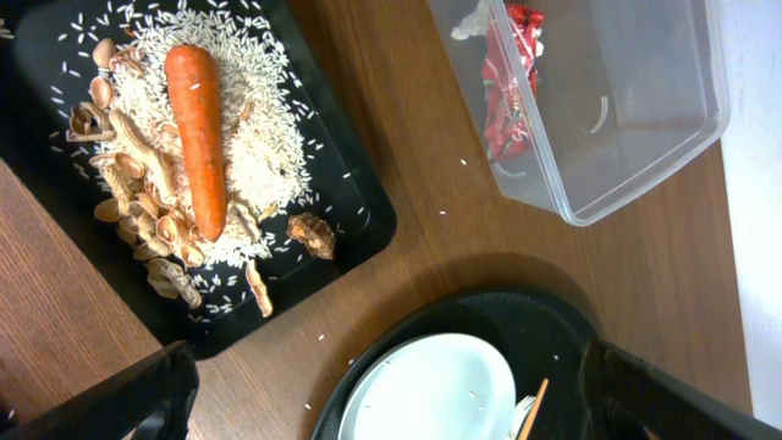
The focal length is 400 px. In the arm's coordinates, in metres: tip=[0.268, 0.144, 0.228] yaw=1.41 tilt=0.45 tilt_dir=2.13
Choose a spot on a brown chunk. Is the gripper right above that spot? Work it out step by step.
Brown chunk: at (310, 231)
Where the gripper would land: (288, 216)
Gap right in the picture ≈ 0.016 m
Gap up in the picture ≈ -0.011 m
Picture right, in the arm's axes = (cos(yaw), sin(yaw)) = (cos(1.41), sin(1.41)) = (0.160, 0.987)
Picture up, in the arm's axes = (-sin(yaw), cos(yaw)) = (-0.987, 0.160)
Move = gap right × picture right + gap up × picture up = 0.016 × (0.160, 0.987) + (-0.011) × (-0.987, 0.160) = (0.013, 0.014) m
Goal = tip + move = (0.268, 0.144) + (0.013, 0.014) = (0.281, 0.158) m
Length of the move = √(0.013² + 0.014²) = 0.019 m
Lined up (within 0.02 m)? 0.019 < 0.02, so yes
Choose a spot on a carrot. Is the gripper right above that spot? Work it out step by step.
Carrot: at (191, 66)
Where the gripper would land: (288, 216)
Gap right in the picture ≈ -0.060 m
Gap up in the picture ≈ 0.103 m
Picture right, in the arm's axes = (cos(yaw), sin(yaw)) = (cos(1.41), sin(1.41)) = (0.160, 0.987)
Picture up, in the arm's axes = (-sin(yaw), cos(yaw)) = (-0.987, 0.160)
Move = gap right × picture right + gap up × picture up = -0.060 × (0.160, 0.987) + 0.103 × (-0.987, 0.160) = (-0.111, -0.043) m
Goal = tip + move = (0.268, 0.144) + (-0.111, -0.043) = (0.157, 0.101) m
Length of the move = √((-0.111)² + (-0.043)²) = 0.119 m
Lined up (within 0.02 m)? 0.119 ≥ 0.02, so no
